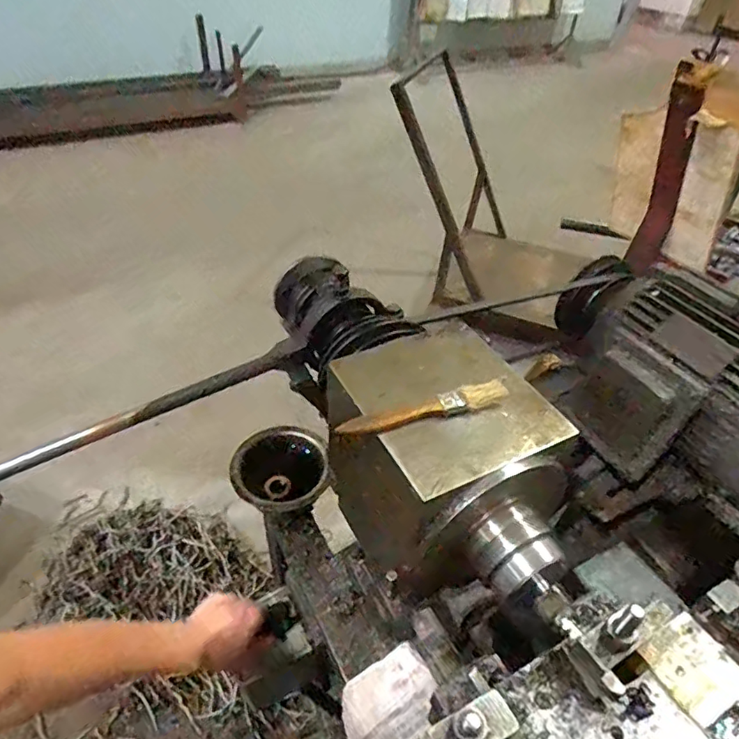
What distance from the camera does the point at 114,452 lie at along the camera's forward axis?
1.68 metres

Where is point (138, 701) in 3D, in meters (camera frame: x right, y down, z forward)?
(-0.502, 0.720, 1.170)

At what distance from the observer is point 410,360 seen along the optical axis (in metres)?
0.51

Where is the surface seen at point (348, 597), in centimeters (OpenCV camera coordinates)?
(-2.5, 27.6, 65.1)

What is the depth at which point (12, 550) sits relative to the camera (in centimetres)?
135.0

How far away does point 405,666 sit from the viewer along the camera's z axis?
56.5 centimetres

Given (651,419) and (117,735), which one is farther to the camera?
(117,735)

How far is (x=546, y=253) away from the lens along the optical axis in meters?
2.54

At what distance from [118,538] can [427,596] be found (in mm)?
1084

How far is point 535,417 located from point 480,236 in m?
2.13

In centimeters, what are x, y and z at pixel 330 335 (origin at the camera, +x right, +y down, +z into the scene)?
(-4.6, -4.0, 63.6)

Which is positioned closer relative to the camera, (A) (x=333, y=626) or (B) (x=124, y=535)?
(A) (x=333, y=626)

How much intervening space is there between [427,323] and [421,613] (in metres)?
0.30

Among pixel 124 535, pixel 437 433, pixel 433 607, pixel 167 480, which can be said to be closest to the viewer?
pixel 437 433

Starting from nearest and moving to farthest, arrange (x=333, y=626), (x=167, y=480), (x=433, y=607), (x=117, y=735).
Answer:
(x=433, y=607) < (x=333, y=626) < (x=117, y=735) < (x=167, y=480)

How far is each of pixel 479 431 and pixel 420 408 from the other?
5.2 centimetres

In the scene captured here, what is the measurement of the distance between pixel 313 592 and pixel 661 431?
0.45 metres

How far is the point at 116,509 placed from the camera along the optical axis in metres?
1.54

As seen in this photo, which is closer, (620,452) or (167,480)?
(620,452)

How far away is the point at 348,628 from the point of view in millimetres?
629

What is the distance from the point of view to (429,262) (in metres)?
2.78

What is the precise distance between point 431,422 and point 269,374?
4.273 feet

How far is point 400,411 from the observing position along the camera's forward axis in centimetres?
44.7
